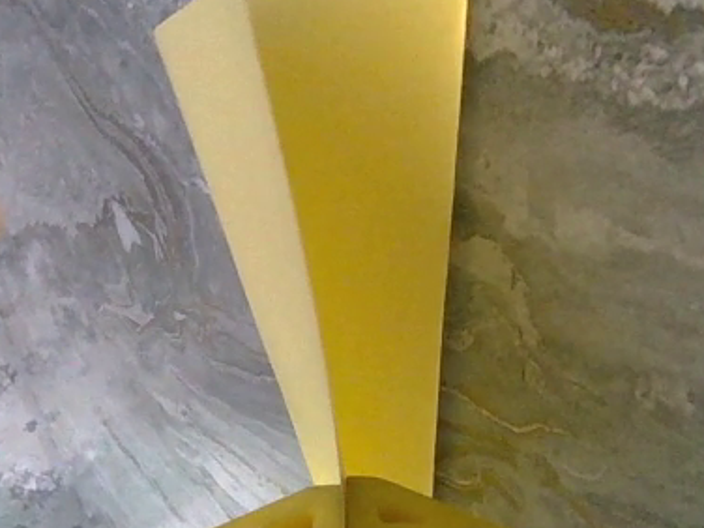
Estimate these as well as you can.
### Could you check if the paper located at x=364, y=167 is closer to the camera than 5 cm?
nope

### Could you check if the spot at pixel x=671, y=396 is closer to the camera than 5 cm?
nope

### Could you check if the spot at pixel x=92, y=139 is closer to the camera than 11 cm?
nope

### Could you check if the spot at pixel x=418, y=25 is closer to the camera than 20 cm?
yep

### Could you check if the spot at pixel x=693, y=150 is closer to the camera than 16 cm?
yep

